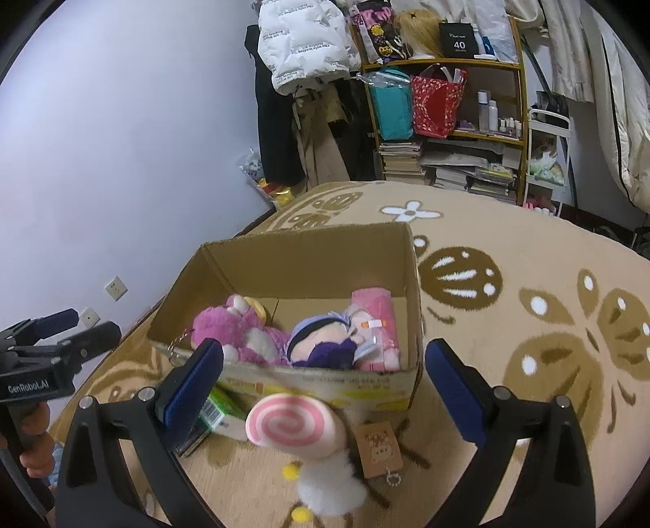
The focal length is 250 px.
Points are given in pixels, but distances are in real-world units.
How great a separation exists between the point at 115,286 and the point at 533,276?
1366mm

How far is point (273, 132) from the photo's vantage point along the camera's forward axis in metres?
0.978

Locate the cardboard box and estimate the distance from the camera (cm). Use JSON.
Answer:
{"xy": [309, 256], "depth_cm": 27.3}

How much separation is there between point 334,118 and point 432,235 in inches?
36.19

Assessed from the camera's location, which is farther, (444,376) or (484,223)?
(484,223)

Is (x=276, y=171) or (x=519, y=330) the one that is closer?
(x=519, y=330)

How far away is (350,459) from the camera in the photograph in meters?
0.152

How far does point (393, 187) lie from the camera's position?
1.748ft

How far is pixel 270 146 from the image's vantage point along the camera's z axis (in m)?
1.023

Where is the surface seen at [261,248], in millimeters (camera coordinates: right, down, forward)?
(-71, -24, 276)

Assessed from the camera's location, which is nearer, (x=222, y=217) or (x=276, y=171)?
(x=276, y=171)

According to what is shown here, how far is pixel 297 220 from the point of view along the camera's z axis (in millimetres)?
529

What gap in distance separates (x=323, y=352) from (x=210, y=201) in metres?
1.150

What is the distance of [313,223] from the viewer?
502 millimetres

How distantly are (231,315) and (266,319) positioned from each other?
0.101m

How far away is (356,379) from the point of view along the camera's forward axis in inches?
5.57

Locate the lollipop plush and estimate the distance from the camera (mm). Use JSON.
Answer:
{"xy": [295, 423], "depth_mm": 169}

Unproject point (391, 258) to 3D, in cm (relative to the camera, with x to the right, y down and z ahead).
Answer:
(6.9, -1.2, 25.3)

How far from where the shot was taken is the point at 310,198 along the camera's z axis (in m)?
0.614
